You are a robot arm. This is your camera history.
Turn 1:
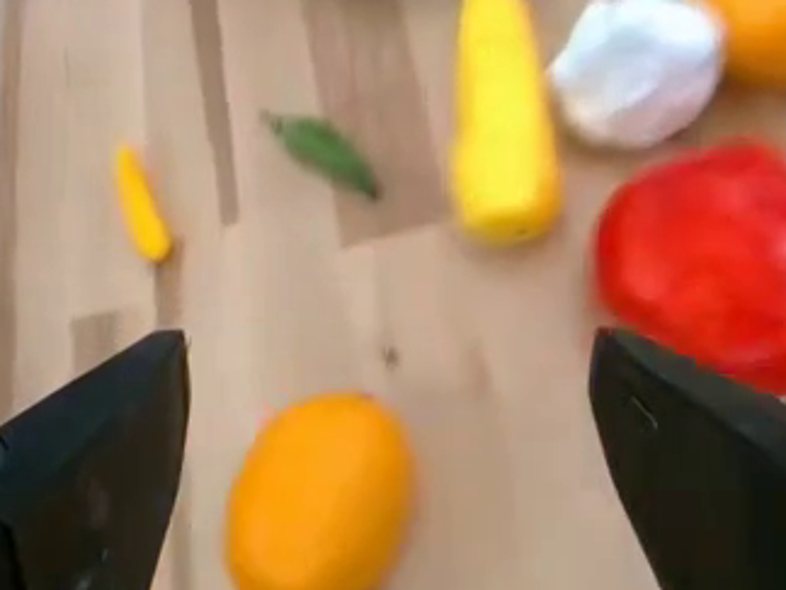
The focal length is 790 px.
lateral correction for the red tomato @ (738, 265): right
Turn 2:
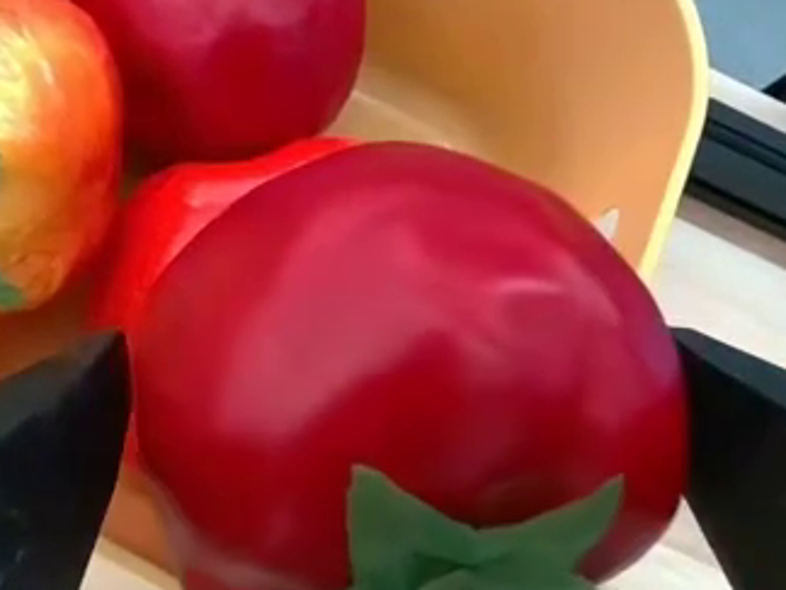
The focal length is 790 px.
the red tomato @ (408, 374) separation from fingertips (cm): 2.8
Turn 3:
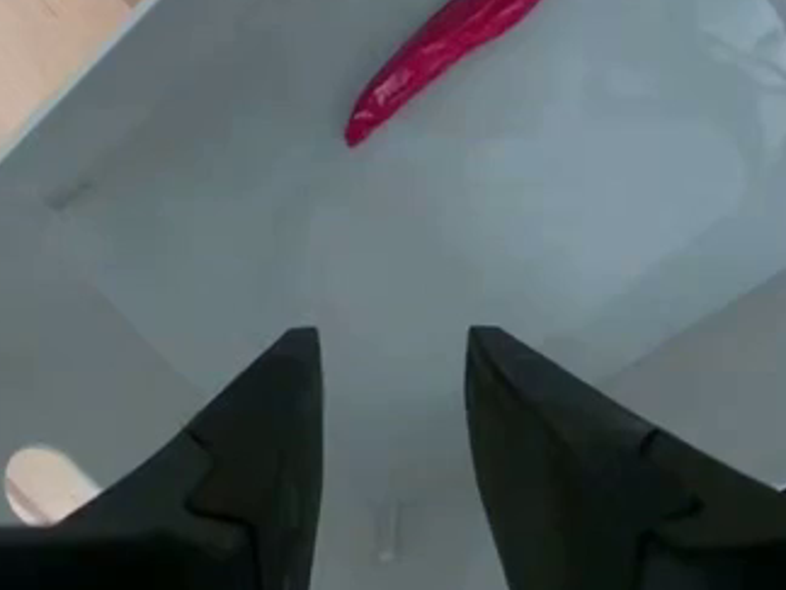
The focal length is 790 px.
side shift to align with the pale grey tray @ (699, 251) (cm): right: 7.8
